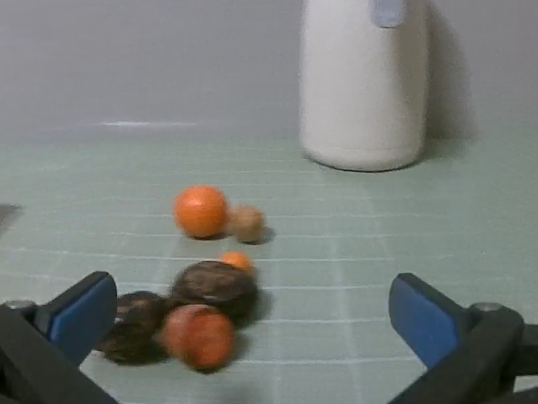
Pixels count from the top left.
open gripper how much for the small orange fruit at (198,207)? ~39 millimeters.
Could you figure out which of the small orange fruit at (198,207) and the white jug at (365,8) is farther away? The white jug.
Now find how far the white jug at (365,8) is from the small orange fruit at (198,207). ~238 millimeters.
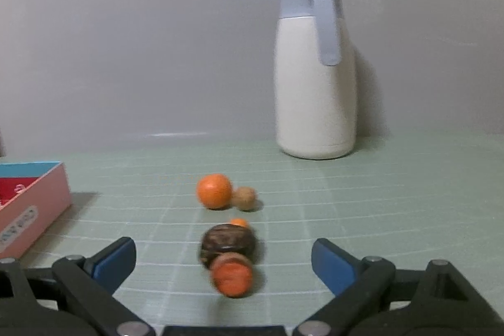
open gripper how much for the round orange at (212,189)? ~39 millimeters.
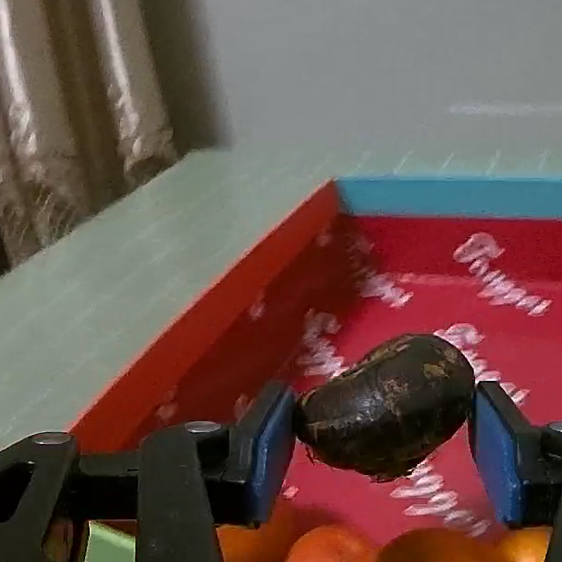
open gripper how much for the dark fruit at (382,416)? ~25 millimeters.
